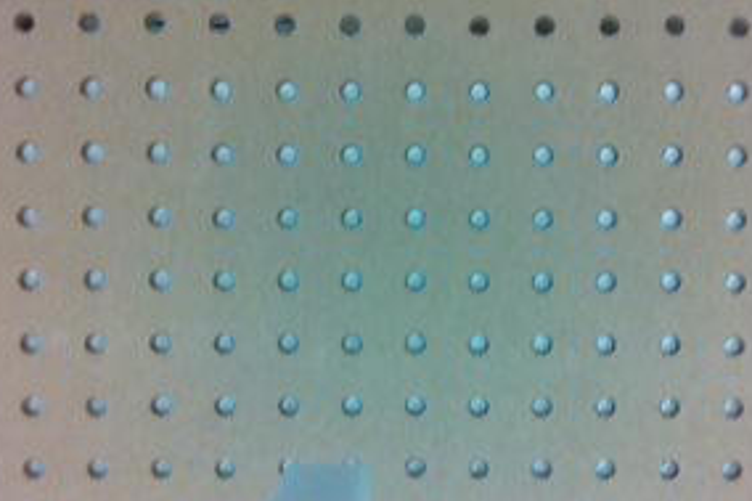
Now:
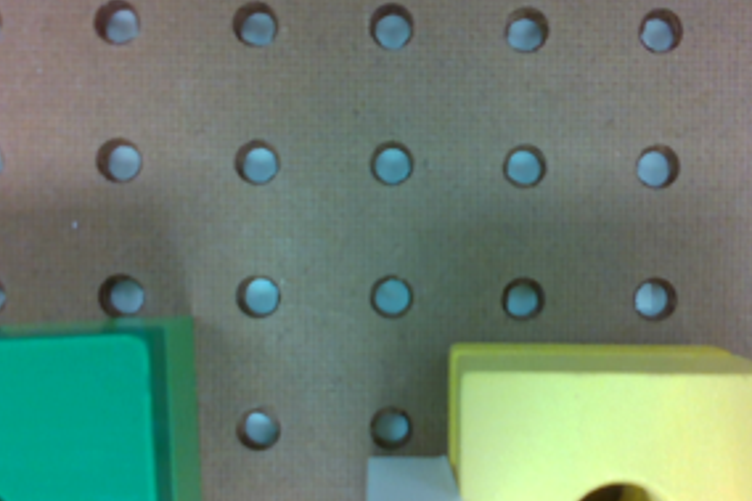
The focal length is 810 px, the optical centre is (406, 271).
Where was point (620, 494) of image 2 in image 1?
out of view
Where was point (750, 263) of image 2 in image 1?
out of view
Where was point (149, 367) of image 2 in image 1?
out of view
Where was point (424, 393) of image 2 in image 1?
out of view
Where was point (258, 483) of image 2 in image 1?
out of view
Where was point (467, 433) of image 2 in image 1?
out of view
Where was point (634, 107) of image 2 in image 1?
out of view
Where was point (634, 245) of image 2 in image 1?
out of view
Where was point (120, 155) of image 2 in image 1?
out of view
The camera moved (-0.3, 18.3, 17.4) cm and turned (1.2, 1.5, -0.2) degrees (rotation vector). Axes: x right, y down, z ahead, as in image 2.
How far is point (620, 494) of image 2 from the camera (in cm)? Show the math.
Same point in image 1: out of view, so can't triangulate
Estimated depth ≈ 14.7 cm
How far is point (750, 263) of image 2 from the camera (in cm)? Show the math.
Same point in image 1: out of view, so can't triangulate
Estimated depth ≈ 15.7 cm
